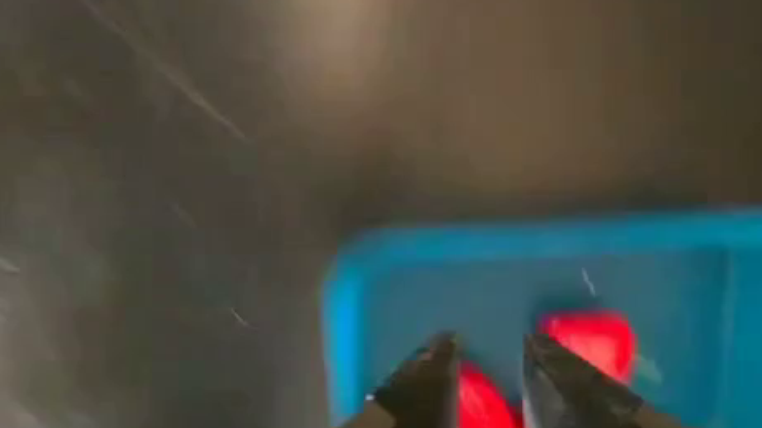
- find the forward offset of the blue basket near column 746, row 291 from the fingertips along the tool axis
Reply in plain English.
- 11.9 cm forward.
- Sideways adjustment for the blue basket near column 746, row 291? Reply in plain English.
- I'd say 12.1 cm right.
